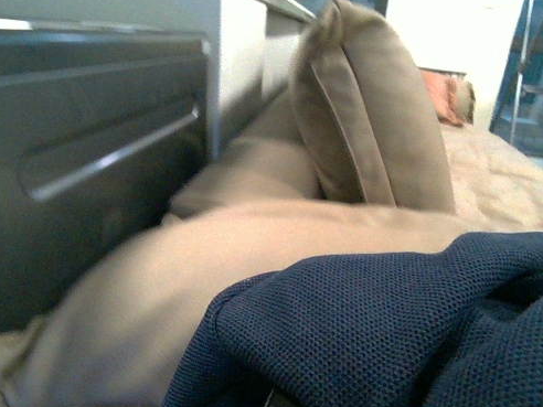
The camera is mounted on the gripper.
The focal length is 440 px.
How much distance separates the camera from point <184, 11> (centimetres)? approx. 70 cm
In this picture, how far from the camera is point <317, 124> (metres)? approx. 0.55 m
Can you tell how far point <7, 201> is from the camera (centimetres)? approx. 28 cm
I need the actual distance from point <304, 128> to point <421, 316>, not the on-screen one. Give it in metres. approx. 0.54 m
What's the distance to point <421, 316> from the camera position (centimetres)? approx. 7 cm
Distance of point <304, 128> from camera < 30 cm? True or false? false
